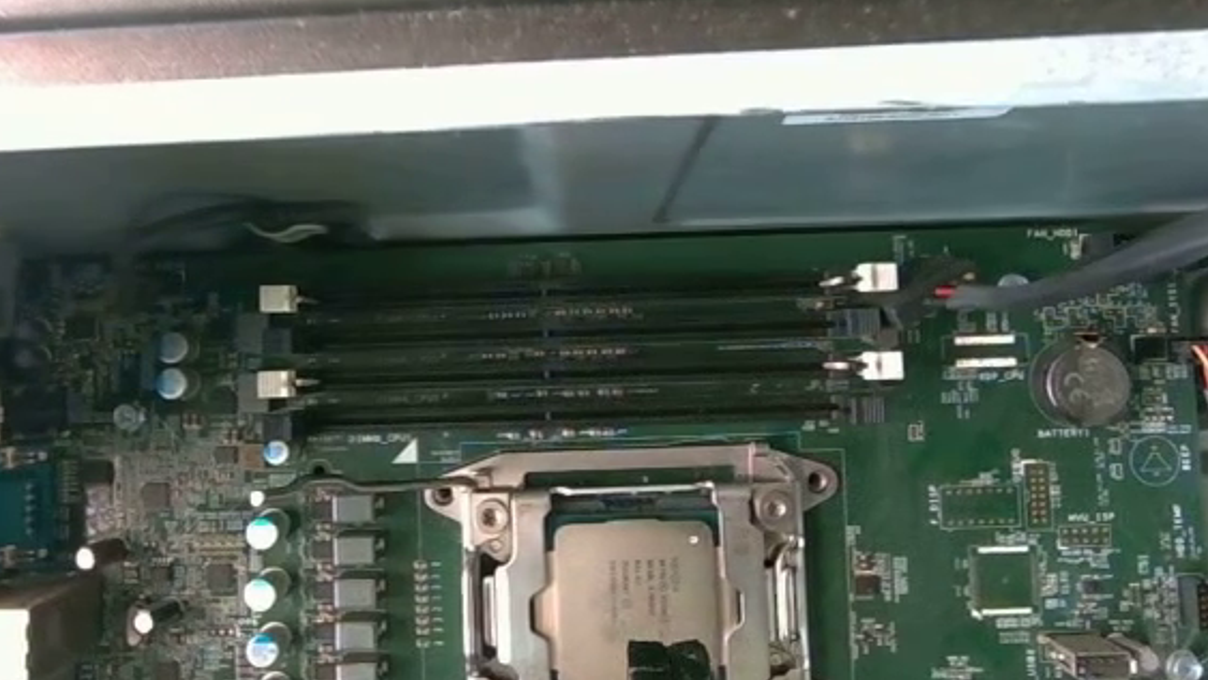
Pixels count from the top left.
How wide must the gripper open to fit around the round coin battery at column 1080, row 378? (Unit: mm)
Roughly 22 millimetres.
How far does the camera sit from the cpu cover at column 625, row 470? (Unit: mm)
Roughly 214 millimetres.
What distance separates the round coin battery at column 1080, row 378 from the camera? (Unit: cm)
Roughly 20.7 centimetres.
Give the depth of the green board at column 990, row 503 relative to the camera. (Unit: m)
Roughly 0.212 metres.
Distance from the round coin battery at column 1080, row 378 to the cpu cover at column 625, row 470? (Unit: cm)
Roughly 11.4 centimetres.
